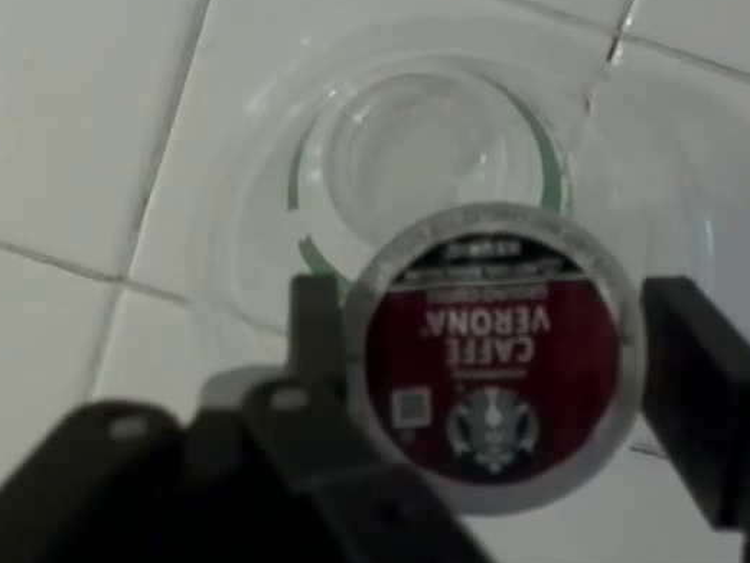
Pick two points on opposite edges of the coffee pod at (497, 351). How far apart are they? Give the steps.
Physical span ≈ 4.9 cm
Edge pixels: (376, 254), (616, 446)
Span in pixels = sqrt((616 - 376)^2 + (446 - 254)^2) = 307 px
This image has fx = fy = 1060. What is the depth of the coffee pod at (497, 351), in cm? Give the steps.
Distance from the camera = focal length * physical span / span in pixels = 1060 * 4.9 / 307 = 16.9 cm
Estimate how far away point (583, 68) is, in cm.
29.6
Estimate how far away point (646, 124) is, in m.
0.299
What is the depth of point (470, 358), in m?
0.171
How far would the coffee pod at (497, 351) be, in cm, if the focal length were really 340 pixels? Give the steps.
Distance from the camera = focal length * physical span / span in pixels = 340 * 4.9 / 307 = 5.4 cm
